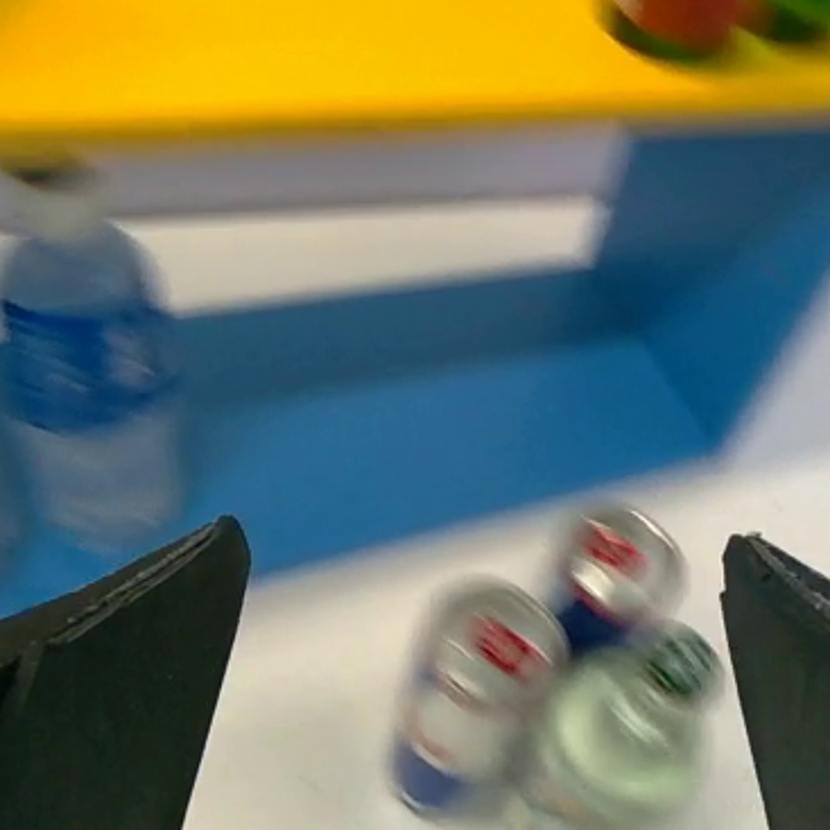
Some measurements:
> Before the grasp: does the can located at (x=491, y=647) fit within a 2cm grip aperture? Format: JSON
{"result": false}
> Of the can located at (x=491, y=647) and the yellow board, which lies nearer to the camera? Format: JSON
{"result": "yellow board"}
